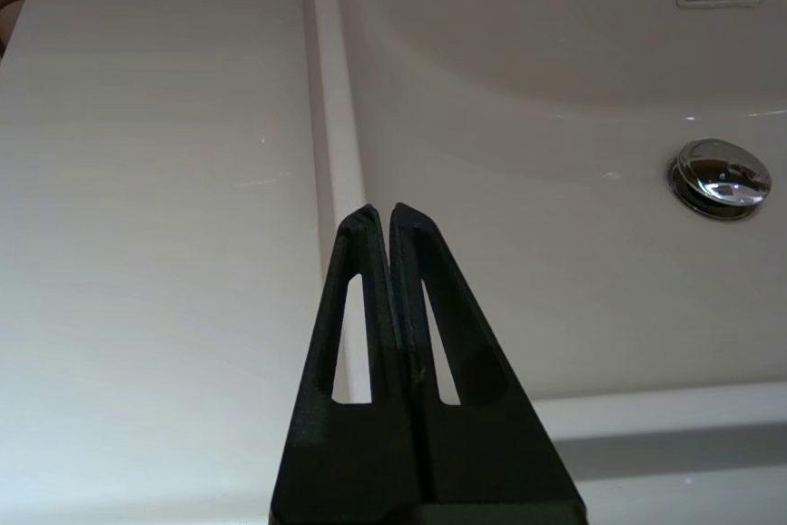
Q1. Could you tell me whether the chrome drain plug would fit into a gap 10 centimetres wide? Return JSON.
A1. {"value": true}

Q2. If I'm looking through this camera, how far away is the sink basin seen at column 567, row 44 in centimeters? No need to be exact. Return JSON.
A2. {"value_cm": 47}

